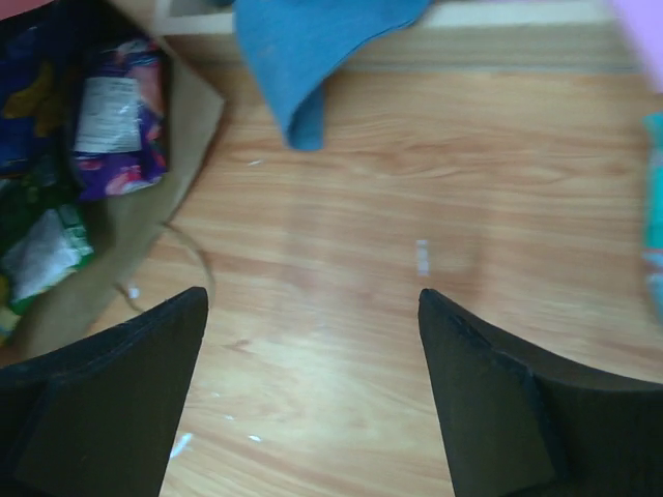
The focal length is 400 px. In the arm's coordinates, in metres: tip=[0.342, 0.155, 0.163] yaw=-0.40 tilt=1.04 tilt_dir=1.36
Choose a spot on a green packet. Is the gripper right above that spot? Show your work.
Green packet: at (45, 245)
Where the gripper would land: (381, 302)
Gap right in the picture ~ -0.295 m
Gap up in the picture ~ 0.048 m
Picture right, in the arm's axes = (cos(yaw), sin(yaw)) = (cos(-0.40), sin(-0.40)) = (0.921, -0.389)
Picture up, in the arm's axes = (-sin(yaw), cos(yaw)) = (0.389, 0.921)
Move = gap right * picture right + gap up * picture up = -0.295 * (0.921, -0.389) + 0.048 * (0.389, 0.921) = (-0.253, 0.159) m
Target = tip + move = (0.342, 0.155) + (-0.253, 0.159) = (0.089, 0.314) m
Distance to move = sqrt((-0.253)**2 + 0.159**2) = 0.299 m
Lined up (within 0.02 m)? 0.299 >= 0.02, so no
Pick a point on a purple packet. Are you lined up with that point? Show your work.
Purple packet: at (118, 150)
Where the gripper would land: (381, 302)
Gap right in the picture ~ -0.193 m
Gap up in the picture ~ 0.115 m
Picture right, in the arm's axes = (cos(yaw), sin(yaw)) = (cos(-0.40), sin(-0.40)) = (0.921, -0.389)
Picture up, in the arm's axes = (-sin(yaw), cos(yaw)) = (0.389, 0.921)
Move = gap right * picture right + gap up * picture up = -0.193 * (0.921, -0.389) + 0.115 * (0.389, 0.921) = (-0.133, 0.181) m
Target = tip + move = (0.342, 0.155) + (-0.133, 0.181) = (0.209, 0.336) m
Distance to move = sqrt((-0.133)**2 + 0.181**2) = 0.225 m
Lined up (within 0.02 m)? 0.225 >= 0.02, so no
